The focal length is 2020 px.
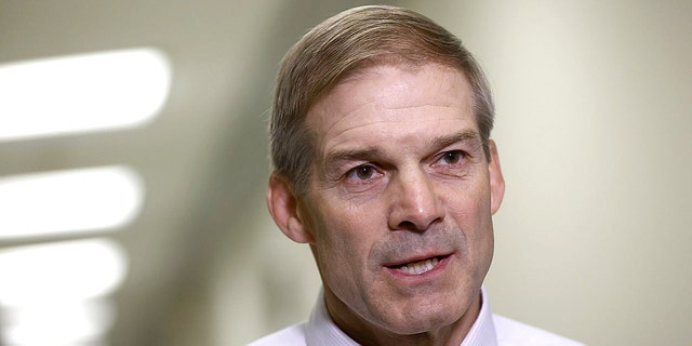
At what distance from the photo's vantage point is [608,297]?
5699 millimetres

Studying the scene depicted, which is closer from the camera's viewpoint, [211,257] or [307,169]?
[307,169]

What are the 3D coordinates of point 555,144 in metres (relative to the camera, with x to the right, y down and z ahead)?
(0.60, -0.08, 5.74)

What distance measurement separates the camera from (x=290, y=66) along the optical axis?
378 cm

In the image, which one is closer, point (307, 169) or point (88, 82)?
point (307, 169)

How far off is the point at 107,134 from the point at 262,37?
22.6 inches

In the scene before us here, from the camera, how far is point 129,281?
20.3ft

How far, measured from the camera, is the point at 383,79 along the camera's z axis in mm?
3523

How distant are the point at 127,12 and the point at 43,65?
0.30 metres

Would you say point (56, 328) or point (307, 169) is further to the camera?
point (56, 328)

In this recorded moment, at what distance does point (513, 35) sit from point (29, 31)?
1.48m

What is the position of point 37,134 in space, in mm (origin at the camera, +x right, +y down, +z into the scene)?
(-948, -118, 6195)

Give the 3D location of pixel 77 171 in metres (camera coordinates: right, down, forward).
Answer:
(-0.81, 0.00, 6.10)

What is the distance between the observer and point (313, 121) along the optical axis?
3678mm

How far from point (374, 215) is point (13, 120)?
9.60ft

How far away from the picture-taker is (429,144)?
11.4 feet

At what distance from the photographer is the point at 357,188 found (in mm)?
3537

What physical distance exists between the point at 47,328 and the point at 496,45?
163 cm

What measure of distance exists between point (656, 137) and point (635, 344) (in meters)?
0.58

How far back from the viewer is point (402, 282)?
3.42 metres

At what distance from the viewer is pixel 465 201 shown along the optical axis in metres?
3.51
